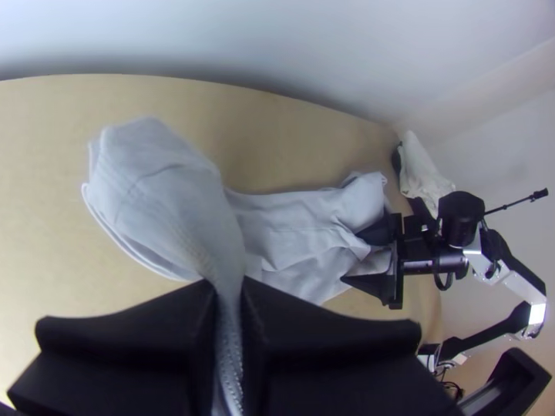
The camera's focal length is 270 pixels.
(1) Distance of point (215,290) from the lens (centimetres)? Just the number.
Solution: 8.8
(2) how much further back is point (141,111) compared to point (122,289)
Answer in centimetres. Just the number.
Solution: 6.4
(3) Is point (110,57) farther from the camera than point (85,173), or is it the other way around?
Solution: point (110,57)
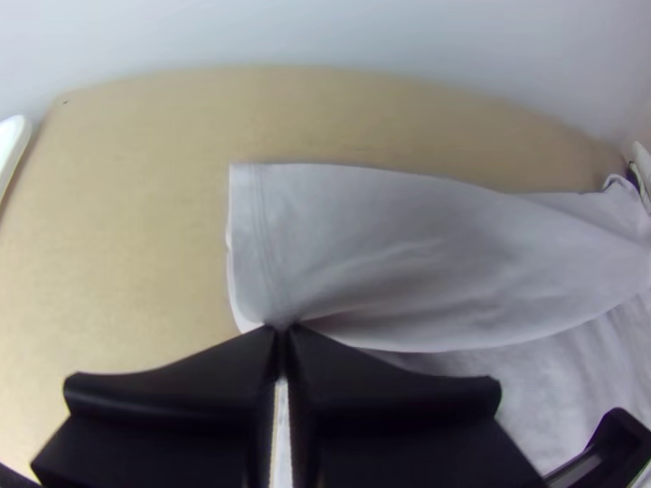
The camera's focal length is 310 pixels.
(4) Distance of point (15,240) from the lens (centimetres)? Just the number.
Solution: 14.6
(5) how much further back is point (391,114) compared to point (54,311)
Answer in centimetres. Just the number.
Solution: 15.5
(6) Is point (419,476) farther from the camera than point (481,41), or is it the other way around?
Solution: point (481,41)
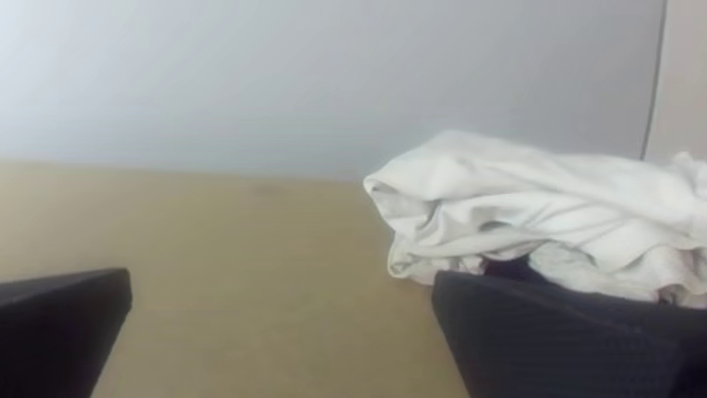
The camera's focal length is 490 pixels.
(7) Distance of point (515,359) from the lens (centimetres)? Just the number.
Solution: 8.1
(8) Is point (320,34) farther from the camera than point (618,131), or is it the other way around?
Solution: point (618,131)
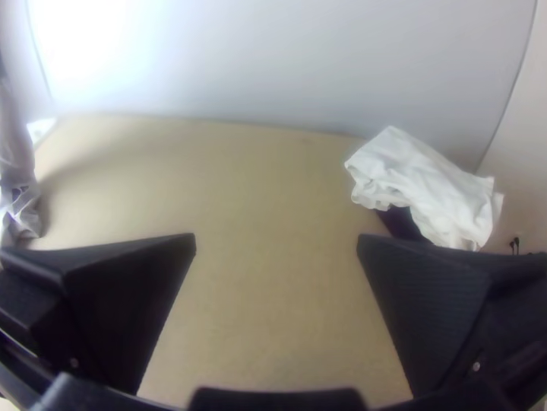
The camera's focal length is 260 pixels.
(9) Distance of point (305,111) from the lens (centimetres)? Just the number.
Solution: 69.3
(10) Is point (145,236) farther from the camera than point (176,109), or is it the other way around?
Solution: point (176,109)
